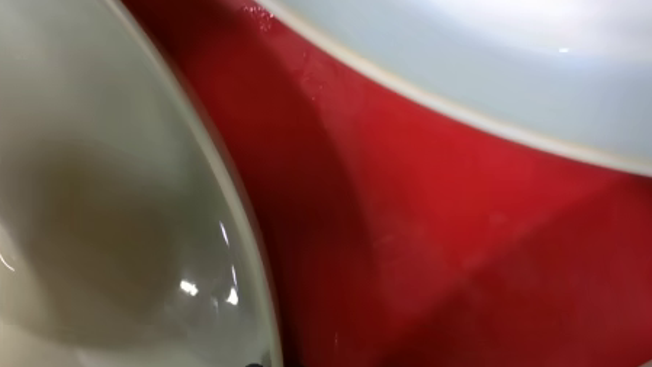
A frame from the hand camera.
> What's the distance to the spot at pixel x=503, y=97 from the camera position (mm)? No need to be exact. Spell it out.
seventy-one millimetres
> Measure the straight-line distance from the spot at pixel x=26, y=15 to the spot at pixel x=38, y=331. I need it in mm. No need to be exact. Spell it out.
seventy-one millimetres
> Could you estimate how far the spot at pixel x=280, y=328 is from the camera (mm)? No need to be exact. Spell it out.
ninety-one millimetres
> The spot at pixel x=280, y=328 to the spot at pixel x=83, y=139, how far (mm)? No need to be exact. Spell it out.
fifty-three millimetres
